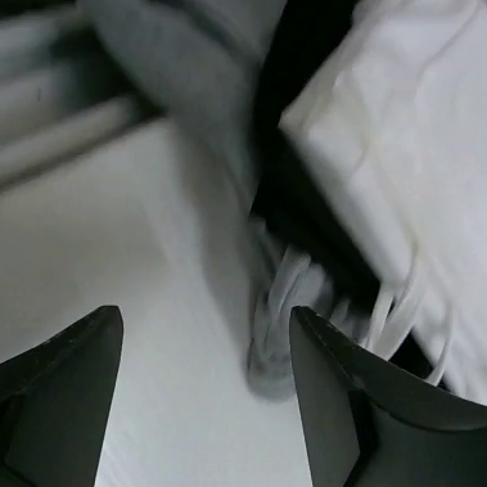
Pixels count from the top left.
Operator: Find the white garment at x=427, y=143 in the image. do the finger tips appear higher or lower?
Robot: The finger tips are lower in the image.
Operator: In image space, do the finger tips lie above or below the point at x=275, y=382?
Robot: In the photo, the finger tips are above the point at x=275, y=382.
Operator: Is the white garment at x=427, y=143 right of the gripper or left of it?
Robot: Right, that's it.
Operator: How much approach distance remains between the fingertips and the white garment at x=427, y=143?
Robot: Roughly 0.064 m ahead of the tips.
